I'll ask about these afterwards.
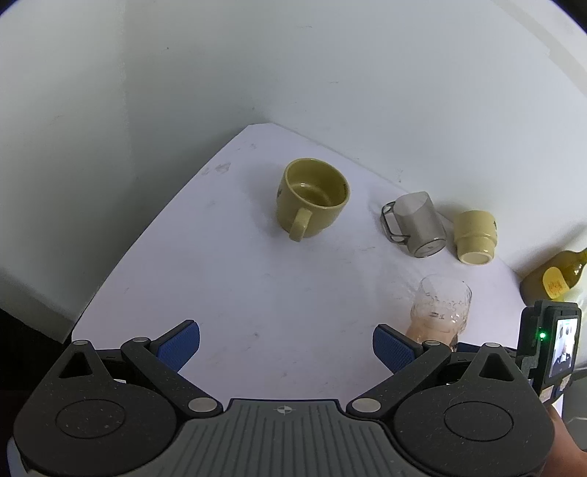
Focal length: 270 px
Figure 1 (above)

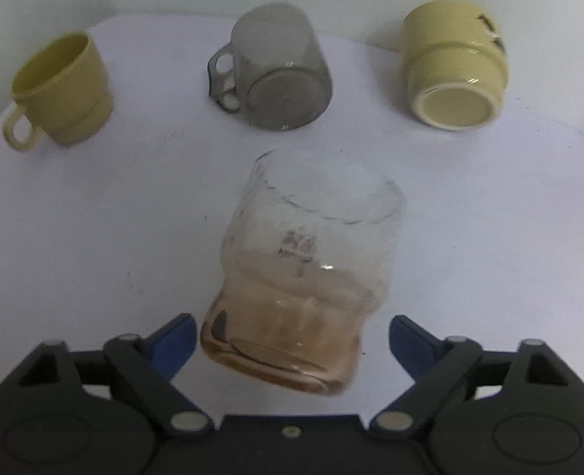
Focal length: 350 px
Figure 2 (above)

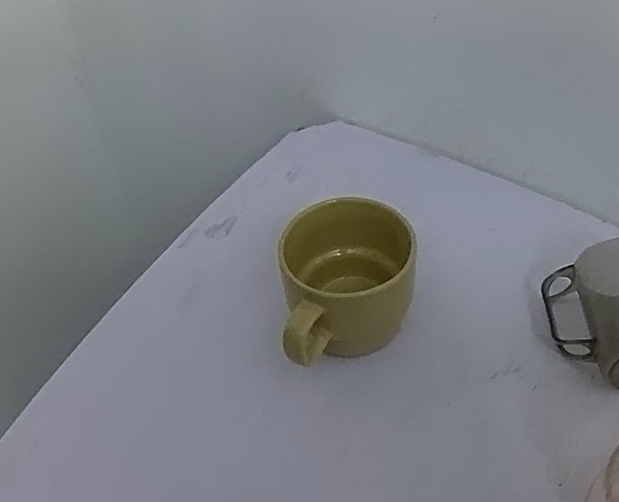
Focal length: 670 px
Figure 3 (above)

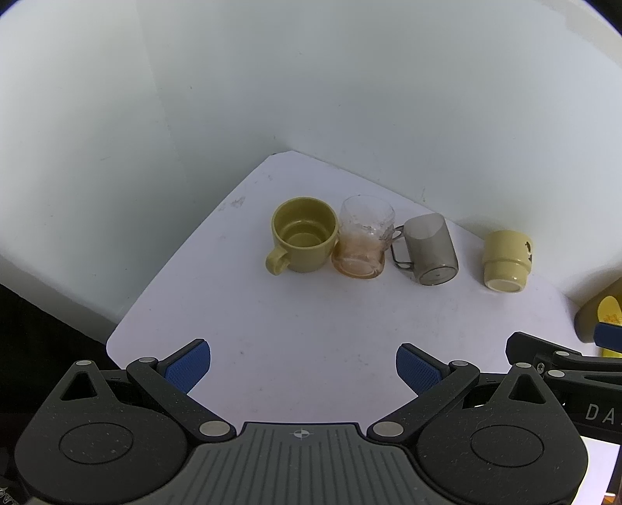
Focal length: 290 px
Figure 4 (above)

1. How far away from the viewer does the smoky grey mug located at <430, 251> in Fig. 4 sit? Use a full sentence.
The photo places the smoky grey mug located at <430, 251> in Fig. 4 at a depth of 38.5 centimeters.
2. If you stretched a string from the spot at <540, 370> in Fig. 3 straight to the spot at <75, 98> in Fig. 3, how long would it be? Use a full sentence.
The segment joining the spot at <540, 370> in Fig. 3 and the spot at <75, 98> in Fig. 3 has a length of 69.7 centimeters.
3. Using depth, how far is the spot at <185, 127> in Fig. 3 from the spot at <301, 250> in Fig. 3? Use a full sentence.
In the real scene, the spot at <185, 127> in Fig. 3 and the spot at <301, 250> in Fig. 3 are separated by 39.3 centimeters, point to point.
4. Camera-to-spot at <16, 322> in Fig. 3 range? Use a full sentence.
The range from the camera to the spot at <16, 322> in Fig. 3 is 90.6 centimeters.
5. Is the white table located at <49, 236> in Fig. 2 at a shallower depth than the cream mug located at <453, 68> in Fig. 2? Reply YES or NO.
NO
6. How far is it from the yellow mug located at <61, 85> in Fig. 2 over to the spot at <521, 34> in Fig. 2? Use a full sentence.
The segment joining the yellow mug located at <61, 85> in Fig. 2 and the spot at <521, 34> in Fig. 2 has a length of 39.9 centimeters.
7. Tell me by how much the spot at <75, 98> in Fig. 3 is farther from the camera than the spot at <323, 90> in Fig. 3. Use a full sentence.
The range offset of the spot at <75, 98> in Fig. 3 beyond the spot at <323, 90> in Fig. 3 is 22.7 centimeters.
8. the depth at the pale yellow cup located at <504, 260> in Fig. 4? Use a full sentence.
The distance between the camera and the pale yellow cup located at <504, 260> in Fig. 4 comes out to 36.4 centimeters.
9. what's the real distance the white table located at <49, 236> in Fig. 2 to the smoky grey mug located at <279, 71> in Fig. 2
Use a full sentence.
The segment joining the white table located at <49, 236> in Fig. 2 and the smoky grey mug located at <279, 71> in Fig. 2 has a length of 22.6 centimeters.
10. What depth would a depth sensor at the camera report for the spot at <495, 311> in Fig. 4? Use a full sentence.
The spot at <495, 311> in Fig. 4 sits 39.9 centimeters from the camera.
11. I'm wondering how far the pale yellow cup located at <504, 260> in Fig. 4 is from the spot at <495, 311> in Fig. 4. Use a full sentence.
Taking depth into account, the spot at <495, 311> in Fig. 4 and the pale yellow cup located at <504, 260> in Fig. 4 are 8.8 centimeters apart.
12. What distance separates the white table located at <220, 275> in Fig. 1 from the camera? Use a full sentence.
The range from the camera to the white table located at <220, 275> in Fig. 1 is 31.5 centimeters.
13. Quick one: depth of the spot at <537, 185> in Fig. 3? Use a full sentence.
The camera depth at the spot at <537, 185> in Fig. 3 is 55.1 centimeters.
